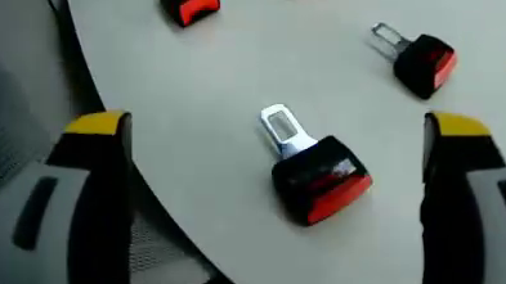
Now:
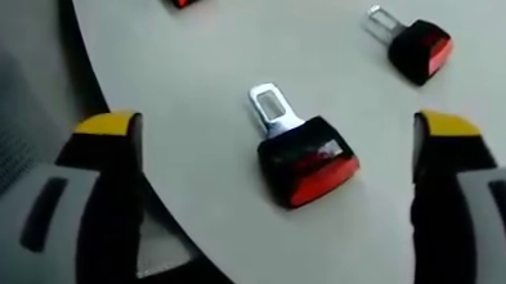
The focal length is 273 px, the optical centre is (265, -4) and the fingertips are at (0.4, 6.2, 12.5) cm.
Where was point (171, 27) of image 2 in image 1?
[176, 46]
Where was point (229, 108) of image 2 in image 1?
[240, 129]
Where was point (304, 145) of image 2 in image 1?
[318, 166]
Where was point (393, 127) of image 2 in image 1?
[401, 141]
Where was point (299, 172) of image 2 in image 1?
[315, 192]
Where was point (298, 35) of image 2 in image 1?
[303, 53]
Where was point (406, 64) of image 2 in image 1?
[411, 79]
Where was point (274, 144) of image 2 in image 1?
[289, 165]
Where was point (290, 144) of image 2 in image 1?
[304, 165]
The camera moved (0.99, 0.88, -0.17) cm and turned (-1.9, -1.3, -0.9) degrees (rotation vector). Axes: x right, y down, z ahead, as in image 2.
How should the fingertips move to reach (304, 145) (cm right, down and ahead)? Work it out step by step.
Match in image 1: (318, 166)
Lens distortion: too large to triangulate
Estimated depth ≈ 13.6 cm
Right of the camera ≈ 2.2 cm
Down from the camera ≈ 8.4 cm
Offset = (right, down, depth) - fingertips = (2.2, 8.4, 13.6) - (0.4, 6.2, 12.5) = (1.8, 2.2, 1.1) cm
Would the fingertips close on that exact spot? no
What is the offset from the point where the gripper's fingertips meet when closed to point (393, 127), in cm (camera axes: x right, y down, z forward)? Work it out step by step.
Match in image 1: (401, 141)
Lens distortion: too large to triangulate
Estimated depth ≈ 16.8 cm
Right of the camera ≈ 9.4 cm
Down from the camera ≈ 9.7 cm
Offset = (right, down, depth) - fingertips = (9.4, 9.7, 16.8) - (0.4, 6.2, 12.5) = (9.0, 3.5, 4.3) cm
Would the fingertips close on that exact spot? no
